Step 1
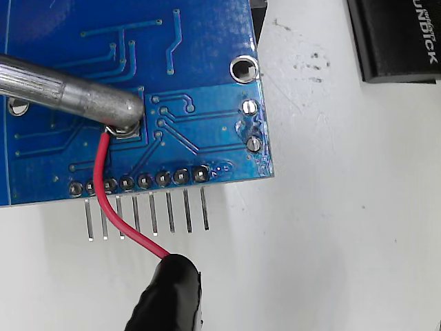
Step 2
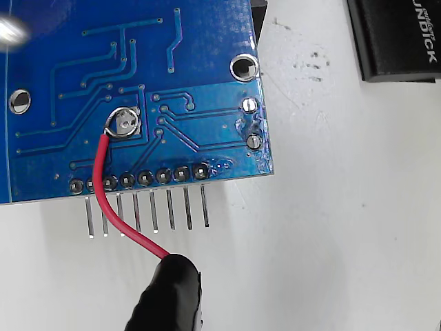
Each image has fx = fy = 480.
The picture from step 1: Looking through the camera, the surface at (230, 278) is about 20.7 centimetres away.
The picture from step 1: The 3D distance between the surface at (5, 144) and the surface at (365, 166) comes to 15.6 centimetres.
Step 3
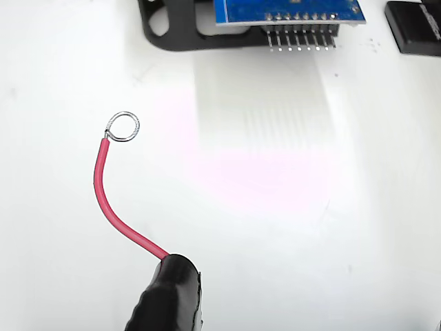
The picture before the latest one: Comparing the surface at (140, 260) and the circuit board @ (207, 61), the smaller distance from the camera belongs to the circuit board @ (207, 61).
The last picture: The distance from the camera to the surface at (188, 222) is 28.0 centimetres.
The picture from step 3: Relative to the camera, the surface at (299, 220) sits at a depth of 28.0 centimetres.
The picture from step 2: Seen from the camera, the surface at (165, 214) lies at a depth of 21.0 centimetres.
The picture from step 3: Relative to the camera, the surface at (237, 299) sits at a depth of 25.7 centimetres.
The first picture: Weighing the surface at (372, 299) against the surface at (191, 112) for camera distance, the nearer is the surface at (191, 112).
